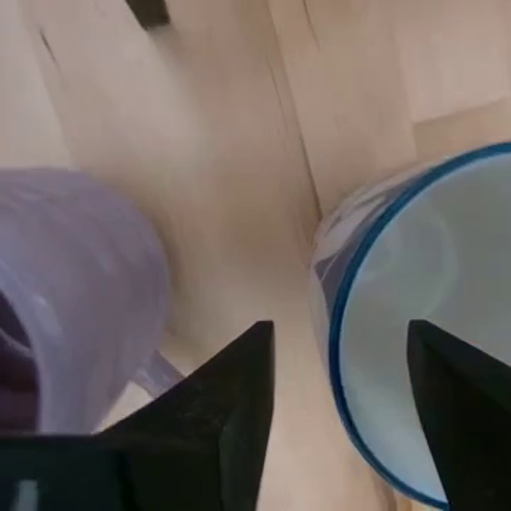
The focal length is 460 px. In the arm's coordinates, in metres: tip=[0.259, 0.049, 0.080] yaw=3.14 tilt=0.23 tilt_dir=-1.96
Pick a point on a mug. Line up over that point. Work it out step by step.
Mug: at (14, 359)
Spot straight below the gripper: (308, 269)
Offset right in the picture ≈ -0.115 m
Offset up in the picture ≈ -0.031 m
Picture right, in the arm's axes = (cos(yaw), sin(yaw)) = (cos(3.14), sin(3.14)) = (-1.000, 0.002)
Picture up, in the arm's axes = (-sin(yaw), cos(yaw)) = (-0.002, -1.000)
Move = offset right × picture right + offset up × picture up = -0.115 × (-1.000, 0.002) + (-0.031) × (-0.002, -1.000) = (0.115, 0.031) m
New position = tip + move = (0.259, 0.049) + (0.115, 0.031) = (0.374, 0.080) m
Length of the move = √(0.115² + 0.031²) = 0.119 m
Lined up before the move (within 0.02 m)? 0.119 ≥ 0.02, so no
